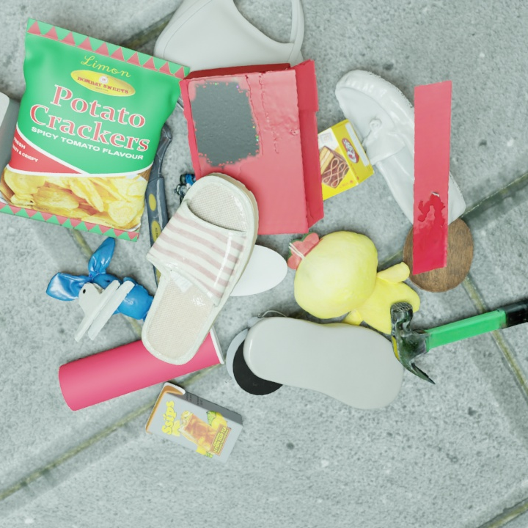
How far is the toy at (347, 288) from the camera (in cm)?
93.7
